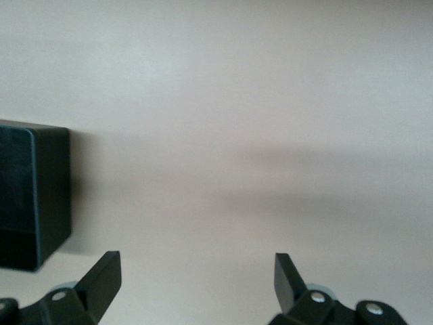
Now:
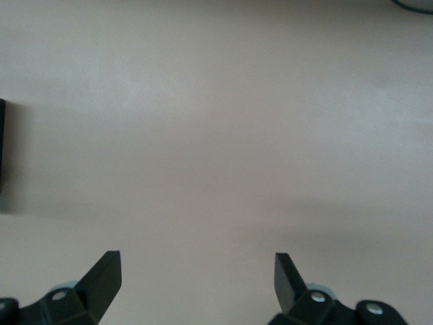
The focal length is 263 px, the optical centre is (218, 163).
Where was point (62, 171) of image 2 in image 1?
[140, 205]
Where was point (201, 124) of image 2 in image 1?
[309, 144]
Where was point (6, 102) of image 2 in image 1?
[70, 131]
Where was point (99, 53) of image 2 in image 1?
[178, 62]
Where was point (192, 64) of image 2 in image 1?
[298, 69]
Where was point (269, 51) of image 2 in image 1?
[401, 46]
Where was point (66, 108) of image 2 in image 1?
[141, 132]
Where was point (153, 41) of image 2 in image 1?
[247, 42]
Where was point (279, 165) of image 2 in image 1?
[404, 190]
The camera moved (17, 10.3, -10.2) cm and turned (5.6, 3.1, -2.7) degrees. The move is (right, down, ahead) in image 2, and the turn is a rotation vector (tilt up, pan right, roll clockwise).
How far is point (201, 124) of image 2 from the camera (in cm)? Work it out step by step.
Same point in image 1: (309, 144)
Lens distortion: small
Corrected for the turn = (309, 144) rotated by (-5.6, -3.1, 2.7) degrees = (293, 174)
Parallax in x = 293 − 201 = 92 px
Pixels from centre = 293 − 218 = 75 px
Depth = (focal length × move right − pixels from centre × move ahead) ÷ parallax = (263 × 17 − 75 × (-10.2)) ÷ 92 = (4471 − (-765)) ÷ 92 = 5236 ÷ 92 = 56.9 cm
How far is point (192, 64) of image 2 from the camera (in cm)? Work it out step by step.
Same point in image 1: (298, 69)
Lens distortion: small
Corrected for the turn = (298, 69) rotated by (-5.6, -3.1, 2.7) degrees = (284, 102)
Parallax in x = 284 − 192 = 92 px
Pixels from centre = 284 − 218 = 66 px
Depth = (focal length × move right − pixels from centre × move ahead) ÷ parallax = (263 × 17 − 66 × (-10.2)) ÷ 92 = (4471 − (-673.2)) ÷ 92 = 5144.2 ÷ 92 = 55.9 cm
